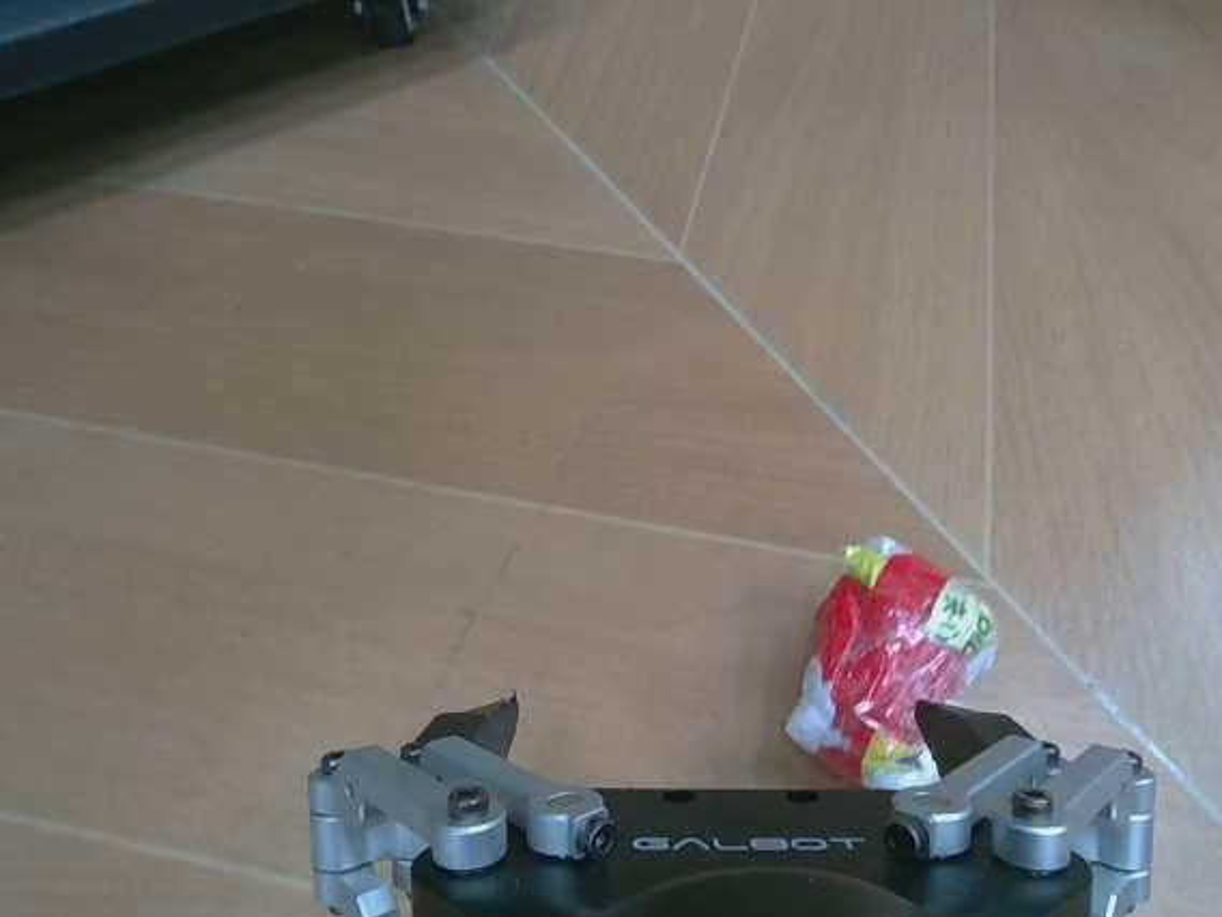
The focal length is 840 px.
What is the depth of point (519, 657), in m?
0.283
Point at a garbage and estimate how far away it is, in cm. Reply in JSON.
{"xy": [889, 657], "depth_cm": 23.8}
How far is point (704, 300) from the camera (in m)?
0.370
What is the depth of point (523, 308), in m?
0.366
